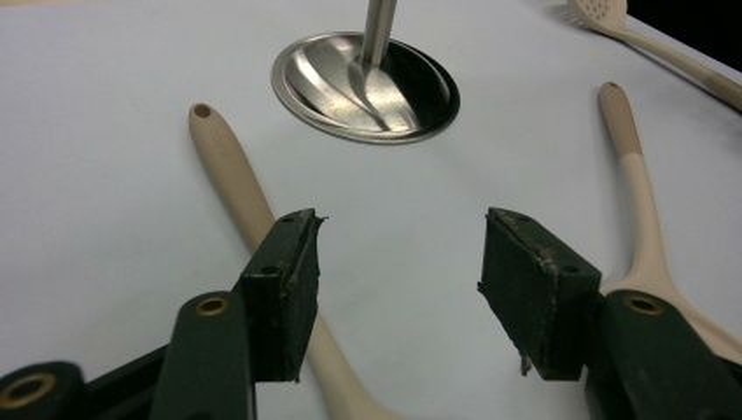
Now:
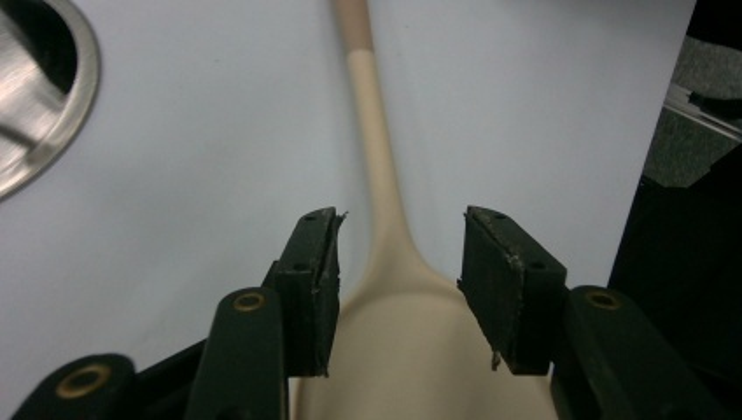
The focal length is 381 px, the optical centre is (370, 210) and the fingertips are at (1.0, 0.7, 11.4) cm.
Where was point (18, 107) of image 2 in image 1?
[387, 112]
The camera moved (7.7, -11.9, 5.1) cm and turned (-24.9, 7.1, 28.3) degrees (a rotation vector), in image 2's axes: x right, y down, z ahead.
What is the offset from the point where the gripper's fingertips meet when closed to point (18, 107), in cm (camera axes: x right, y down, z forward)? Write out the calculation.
In image 1: (387, 112)
Lens distortion: small
Without the rotation = (387, 112) rotated by (24.9, -7.1, -28.3) degrees = (230, -78)
Shift in x = 230 - 18 = 212 px
Pixels from centre = 230 - 370 = -140 px
Depth = (focal length * move right - pixels from centre * move ahead) / shift = (381 * 7.7 - (-140) * 5.1) / 212 = (2933.7 - (-714)) / 212 = 3647.7 / 212 = 17.2 cm
Right of the camera ~ -16.1 cm
Down from the camera ~ -4.7 cm
Offset = (right, down, depth) - fingertips = (-16.1, -4.7, 17.2) - (1.0, 0.7, 11.4) = (-17.1, -5.4, 5.8) cm
Between the fingers? no
